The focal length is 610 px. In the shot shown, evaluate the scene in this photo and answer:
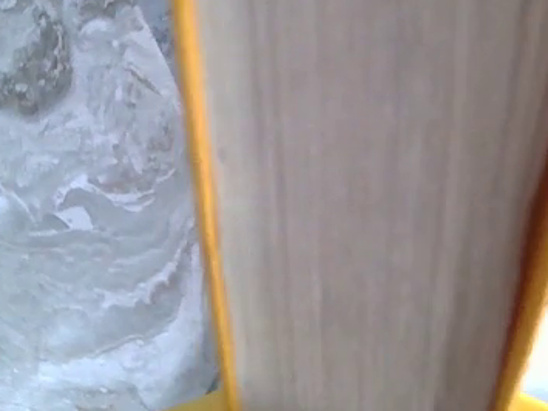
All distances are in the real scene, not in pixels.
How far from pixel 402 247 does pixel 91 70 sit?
0.547 meters

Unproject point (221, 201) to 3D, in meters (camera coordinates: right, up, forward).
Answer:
(-0.004, 0.000, 0.050)

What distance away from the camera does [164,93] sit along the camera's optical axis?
0.650m

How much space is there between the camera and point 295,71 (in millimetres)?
46

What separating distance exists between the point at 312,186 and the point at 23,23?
50.6cm

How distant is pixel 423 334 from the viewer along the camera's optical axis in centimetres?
5.1

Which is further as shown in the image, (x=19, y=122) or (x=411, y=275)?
(x=19, y=122)

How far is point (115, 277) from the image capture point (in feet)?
1.696

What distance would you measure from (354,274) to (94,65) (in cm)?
55.2

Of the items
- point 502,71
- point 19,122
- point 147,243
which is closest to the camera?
point 502,71

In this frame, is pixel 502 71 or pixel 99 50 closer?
pixel 502 71

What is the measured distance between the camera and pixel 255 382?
2.16 inches

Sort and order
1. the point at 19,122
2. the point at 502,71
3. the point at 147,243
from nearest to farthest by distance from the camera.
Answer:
the point at 502,71
the point at 19,122
the point at 147,243

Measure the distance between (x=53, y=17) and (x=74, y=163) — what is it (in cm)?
12.8

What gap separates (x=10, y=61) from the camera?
0.472 meters

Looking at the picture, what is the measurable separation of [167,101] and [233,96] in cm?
62.0

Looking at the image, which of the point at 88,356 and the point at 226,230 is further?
the point at 88,356

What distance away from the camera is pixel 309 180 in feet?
0.159

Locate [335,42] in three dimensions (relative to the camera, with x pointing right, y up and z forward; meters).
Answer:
(0.005, 0.012, 0.044)

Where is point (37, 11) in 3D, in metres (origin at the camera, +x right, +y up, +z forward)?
(-0.192, 0.159, 0.509)

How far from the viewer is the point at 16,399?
406 millimetres

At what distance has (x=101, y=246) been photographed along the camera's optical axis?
511 millimetres

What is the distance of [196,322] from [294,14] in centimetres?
57.6
